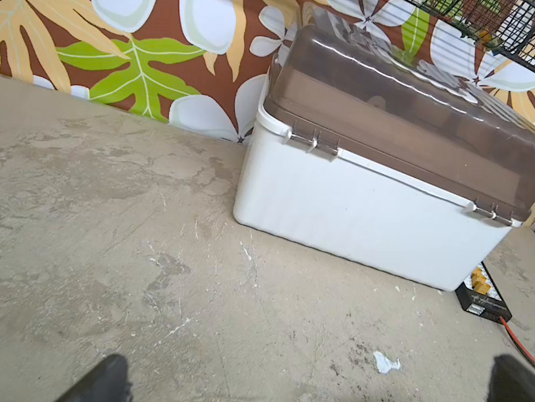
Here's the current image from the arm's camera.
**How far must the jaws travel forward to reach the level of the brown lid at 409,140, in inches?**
11.1

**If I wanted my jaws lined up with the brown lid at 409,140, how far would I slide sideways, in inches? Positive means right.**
4.2

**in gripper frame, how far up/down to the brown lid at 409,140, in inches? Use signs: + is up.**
-2.1

